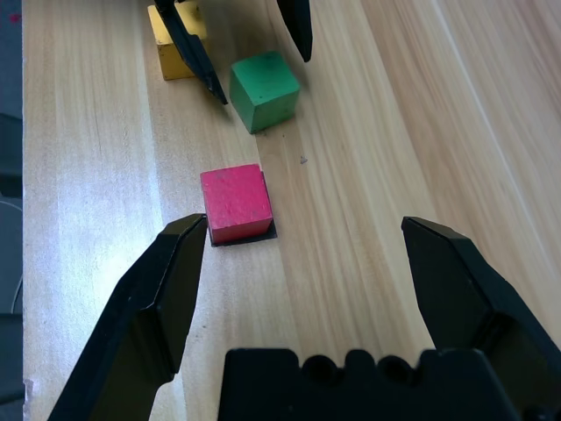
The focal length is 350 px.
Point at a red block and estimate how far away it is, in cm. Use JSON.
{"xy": [234, 192], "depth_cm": 22.4}
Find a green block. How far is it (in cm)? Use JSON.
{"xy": [264, 85], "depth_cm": 25.9}
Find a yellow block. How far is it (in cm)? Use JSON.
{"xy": [173, 69], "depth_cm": 28.2}
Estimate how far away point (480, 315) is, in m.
0.082
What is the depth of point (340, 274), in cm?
25.6
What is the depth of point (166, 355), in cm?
8.7
